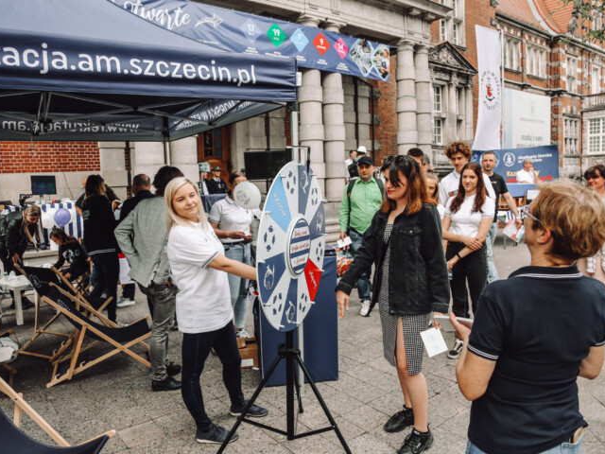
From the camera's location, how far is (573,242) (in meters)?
1.47

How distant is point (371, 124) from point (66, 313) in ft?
50.1

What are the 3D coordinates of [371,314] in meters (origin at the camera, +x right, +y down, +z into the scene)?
(0.87, 1.12, 5.95)

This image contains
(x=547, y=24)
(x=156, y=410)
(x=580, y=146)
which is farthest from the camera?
(x=580, y=146)

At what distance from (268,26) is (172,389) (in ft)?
30.8

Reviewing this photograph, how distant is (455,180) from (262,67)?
2.88 meters

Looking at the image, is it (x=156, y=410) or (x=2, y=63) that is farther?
(x=156, y=410)

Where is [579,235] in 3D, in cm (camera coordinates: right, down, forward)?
(85, 2, 145)

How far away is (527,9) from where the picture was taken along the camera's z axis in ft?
94.8

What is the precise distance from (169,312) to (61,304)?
3.04 ft

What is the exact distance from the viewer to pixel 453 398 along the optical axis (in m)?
3.69

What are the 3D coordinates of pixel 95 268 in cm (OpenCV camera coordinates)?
(-252, 50, 557)

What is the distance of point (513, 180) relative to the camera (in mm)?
12692

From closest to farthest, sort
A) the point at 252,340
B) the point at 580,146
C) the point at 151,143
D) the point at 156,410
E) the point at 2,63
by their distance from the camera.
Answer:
the point at 2,63 < the point at 156,410 < the point at 252,340 < the point at 151,143 < the point at 580,146

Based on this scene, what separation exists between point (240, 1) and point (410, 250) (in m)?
10.5

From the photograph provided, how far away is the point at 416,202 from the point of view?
285 centimetres

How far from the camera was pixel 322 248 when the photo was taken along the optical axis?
122 inches

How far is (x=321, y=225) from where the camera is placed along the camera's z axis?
10.2 feet

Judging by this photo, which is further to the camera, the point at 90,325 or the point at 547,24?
the point at 547,24

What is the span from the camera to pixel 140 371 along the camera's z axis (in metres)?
4.29

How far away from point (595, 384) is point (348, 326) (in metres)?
2.45

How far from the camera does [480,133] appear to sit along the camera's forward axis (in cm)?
1631

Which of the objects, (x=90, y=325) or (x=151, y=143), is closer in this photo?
(x=90, y=325)
